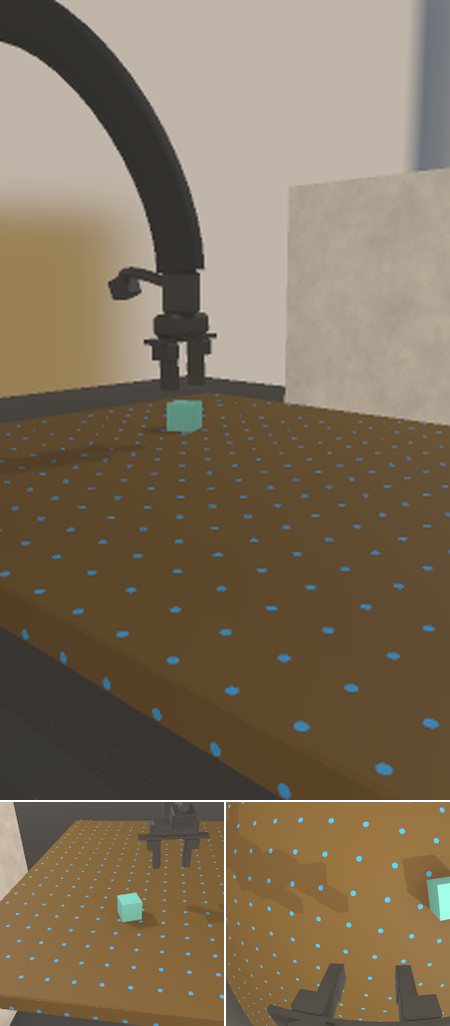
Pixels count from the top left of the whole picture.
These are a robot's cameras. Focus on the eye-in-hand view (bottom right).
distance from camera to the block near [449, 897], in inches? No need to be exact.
Roughly 5 inches.
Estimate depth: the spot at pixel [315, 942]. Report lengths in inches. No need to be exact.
Roughly 8 inches from the viewpoint.
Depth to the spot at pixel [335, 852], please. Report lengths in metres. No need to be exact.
The spot at pixel [335, 852] sits about 0.17 metres away.
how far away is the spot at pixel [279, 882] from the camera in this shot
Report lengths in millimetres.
Around 196 millimetres.
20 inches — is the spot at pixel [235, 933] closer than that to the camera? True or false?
True.
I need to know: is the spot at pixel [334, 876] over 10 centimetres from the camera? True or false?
True.
